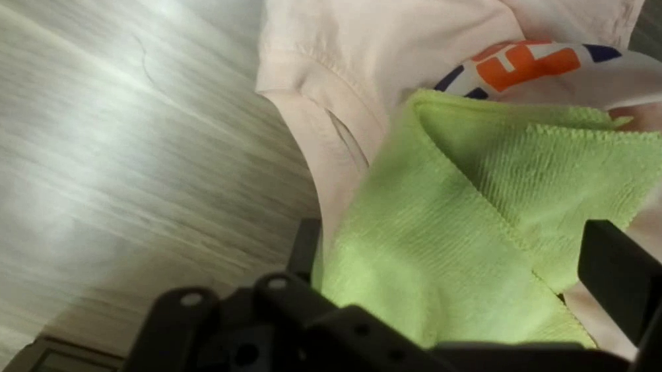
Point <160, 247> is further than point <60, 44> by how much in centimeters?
3.8
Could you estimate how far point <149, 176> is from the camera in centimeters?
25.2
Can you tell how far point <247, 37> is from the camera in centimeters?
23.0
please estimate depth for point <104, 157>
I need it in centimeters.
24.8
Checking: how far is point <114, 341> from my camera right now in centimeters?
28.6
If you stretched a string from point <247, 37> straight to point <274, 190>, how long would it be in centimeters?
7.9
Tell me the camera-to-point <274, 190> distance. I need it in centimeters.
25.8
